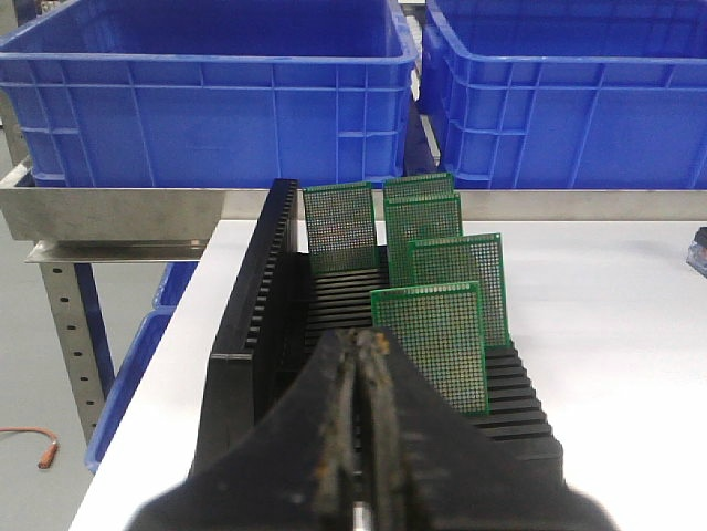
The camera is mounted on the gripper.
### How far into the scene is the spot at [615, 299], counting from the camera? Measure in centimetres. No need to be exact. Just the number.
48

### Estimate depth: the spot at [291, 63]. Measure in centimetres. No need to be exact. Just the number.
52

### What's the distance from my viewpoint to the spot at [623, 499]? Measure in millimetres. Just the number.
296

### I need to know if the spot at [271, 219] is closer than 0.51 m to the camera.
yes

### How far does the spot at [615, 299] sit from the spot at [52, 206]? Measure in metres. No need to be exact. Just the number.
0.58

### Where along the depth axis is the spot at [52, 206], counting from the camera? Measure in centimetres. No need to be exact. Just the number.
60

